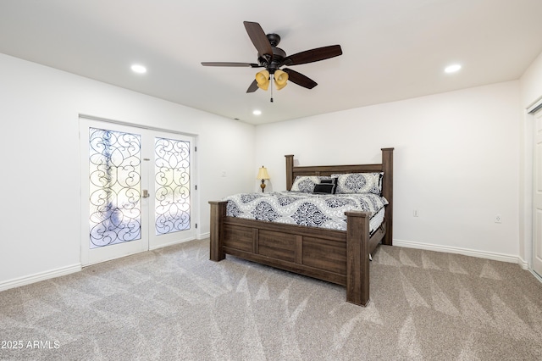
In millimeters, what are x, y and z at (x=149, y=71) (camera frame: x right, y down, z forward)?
(-1553, -1391, 2910)

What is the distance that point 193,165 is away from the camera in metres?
4.47

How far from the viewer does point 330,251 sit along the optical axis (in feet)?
7.76

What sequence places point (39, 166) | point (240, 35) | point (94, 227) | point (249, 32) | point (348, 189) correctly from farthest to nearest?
point (348, 189)
point (94, 227)
point (39, 166)
point (240, 35)
point (249, 32)

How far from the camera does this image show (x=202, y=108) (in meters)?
4.44

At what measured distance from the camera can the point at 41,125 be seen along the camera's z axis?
271cm

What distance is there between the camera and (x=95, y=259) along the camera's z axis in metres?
3.17

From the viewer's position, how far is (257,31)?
1656 mm

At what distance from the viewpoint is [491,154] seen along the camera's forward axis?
3.30 meters

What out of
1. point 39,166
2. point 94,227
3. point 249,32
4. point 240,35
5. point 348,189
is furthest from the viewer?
point 348,189

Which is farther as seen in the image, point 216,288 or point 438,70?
point 438,70

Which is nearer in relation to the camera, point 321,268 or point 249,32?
point 249,32

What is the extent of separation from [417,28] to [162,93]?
3.47 metres

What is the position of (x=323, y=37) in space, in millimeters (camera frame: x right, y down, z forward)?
(511, -1377, 2197)

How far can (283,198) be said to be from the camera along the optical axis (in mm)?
2893

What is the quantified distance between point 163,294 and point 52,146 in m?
2.27

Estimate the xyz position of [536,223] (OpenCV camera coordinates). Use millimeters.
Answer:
(3229, 520, 2770)

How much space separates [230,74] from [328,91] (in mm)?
1526

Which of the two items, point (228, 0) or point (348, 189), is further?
point (348, 189)

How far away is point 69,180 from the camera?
2900 millimetres

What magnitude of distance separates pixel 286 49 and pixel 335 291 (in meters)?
2.58

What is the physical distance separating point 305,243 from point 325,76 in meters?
2.15

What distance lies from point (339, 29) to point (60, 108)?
3.37 meters
